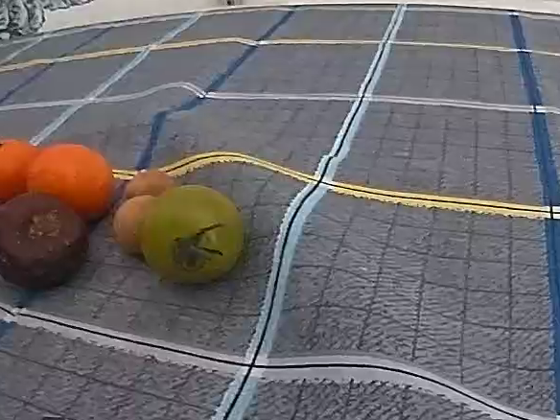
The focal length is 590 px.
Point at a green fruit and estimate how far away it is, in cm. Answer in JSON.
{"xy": [192, 227], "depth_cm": 21.0}
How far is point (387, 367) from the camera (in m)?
0.176
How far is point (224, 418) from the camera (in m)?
0.176
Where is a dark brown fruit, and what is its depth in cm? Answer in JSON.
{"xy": [37, 240], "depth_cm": 23.7}
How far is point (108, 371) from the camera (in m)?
0.201
